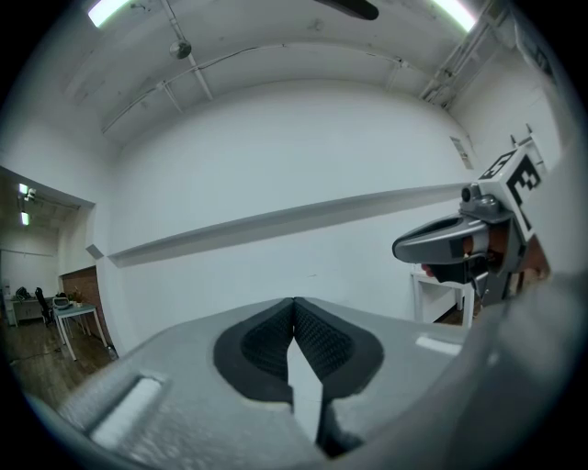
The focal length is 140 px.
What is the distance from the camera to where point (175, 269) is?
1.011m

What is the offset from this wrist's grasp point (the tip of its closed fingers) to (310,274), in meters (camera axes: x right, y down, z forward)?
(0.120, 0.261, 0.895)

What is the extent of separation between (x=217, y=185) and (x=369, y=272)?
1.365 metres

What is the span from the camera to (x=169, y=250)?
3.404 feet

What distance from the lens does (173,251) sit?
1036 mm

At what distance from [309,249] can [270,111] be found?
1.320m

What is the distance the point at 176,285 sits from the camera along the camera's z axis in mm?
988

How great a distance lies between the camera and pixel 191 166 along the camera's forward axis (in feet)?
3.202

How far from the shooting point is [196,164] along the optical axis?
977 mm

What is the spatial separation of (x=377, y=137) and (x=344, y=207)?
78.4 cm

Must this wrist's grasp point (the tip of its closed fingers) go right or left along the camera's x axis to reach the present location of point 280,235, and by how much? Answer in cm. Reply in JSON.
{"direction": "left", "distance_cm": 10.1}

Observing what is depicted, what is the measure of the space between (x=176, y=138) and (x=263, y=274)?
1.664 meters

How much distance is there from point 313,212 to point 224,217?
66.5cm

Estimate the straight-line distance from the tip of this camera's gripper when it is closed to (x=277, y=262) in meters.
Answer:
0.933

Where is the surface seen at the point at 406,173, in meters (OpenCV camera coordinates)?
(1.010, -0.535, 0.971)

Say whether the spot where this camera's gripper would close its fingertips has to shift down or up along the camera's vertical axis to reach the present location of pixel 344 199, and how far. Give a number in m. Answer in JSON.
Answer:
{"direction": "up", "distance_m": 0.300}

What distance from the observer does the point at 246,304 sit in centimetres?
96.4

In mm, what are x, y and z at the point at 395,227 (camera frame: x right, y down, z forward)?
(902, -51, 1056)

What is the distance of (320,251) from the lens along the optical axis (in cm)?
103.1

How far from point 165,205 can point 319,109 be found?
1.649 metres

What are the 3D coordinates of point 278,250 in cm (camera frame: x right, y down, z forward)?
(-10.6, 13.0, 103.4)

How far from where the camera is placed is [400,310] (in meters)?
0.944
